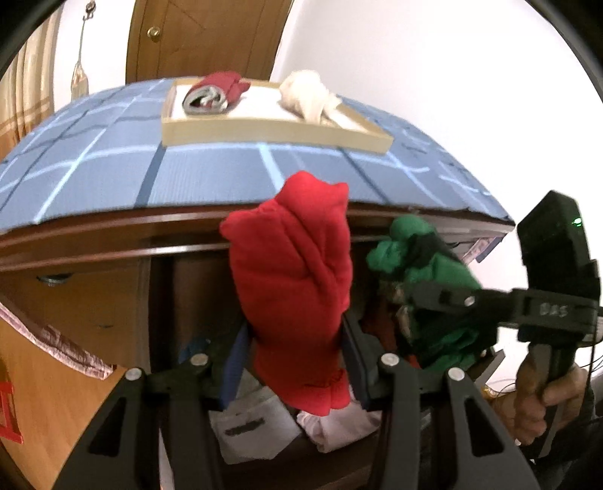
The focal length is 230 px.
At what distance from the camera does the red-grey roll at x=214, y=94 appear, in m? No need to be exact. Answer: 0.21
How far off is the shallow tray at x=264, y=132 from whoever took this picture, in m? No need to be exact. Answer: 0.22
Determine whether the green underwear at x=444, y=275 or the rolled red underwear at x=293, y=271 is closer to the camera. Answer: rolled red underwear
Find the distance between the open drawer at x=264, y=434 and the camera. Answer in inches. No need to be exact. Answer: 7
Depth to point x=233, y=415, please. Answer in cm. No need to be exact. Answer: 17
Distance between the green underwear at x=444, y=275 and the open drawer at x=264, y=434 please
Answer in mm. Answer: 210
